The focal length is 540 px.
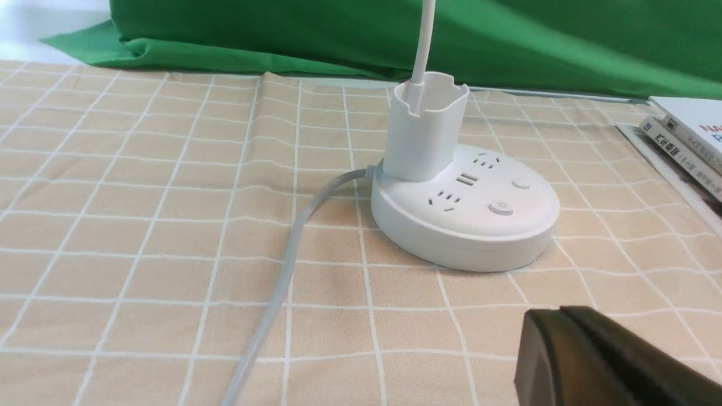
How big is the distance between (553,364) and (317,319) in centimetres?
22.5

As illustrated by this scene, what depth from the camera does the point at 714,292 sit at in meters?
0.36

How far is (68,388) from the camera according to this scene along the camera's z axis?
256mm

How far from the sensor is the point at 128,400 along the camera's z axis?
0.832 feet

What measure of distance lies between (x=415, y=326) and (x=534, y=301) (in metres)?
0.08

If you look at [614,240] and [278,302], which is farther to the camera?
[614,240]

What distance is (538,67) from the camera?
611mm

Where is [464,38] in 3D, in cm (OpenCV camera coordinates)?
(11.2, -17.7, 58.8)

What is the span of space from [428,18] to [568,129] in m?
0.29

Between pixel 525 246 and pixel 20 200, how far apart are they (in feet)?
1.12

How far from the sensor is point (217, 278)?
1.069 feet

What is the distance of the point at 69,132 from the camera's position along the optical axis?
1.477ft

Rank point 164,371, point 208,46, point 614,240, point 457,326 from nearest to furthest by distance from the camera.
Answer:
point 164,371
point 457,326
point 614,240
point 208,46

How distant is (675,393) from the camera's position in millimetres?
79

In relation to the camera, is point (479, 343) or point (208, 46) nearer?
point (479, 343)

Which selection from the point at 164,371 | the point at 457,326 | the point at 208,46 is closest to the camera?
the point at 164,371

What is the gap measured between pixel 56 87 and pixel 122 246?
0.852ft

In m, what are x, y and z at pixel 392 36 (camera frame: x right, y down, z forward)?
(0.034, -0.180, 0.586)

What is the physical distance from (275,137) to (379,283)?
0.644 feet

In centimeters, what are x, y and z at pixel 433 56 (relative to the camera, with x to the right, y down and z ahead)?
(8.0, -16.2, 60.1)

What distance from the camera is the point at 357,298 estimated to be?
324mm

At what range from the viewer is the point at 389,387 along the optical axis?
0.27 meters

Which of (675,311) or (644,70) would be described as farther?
(644,70)
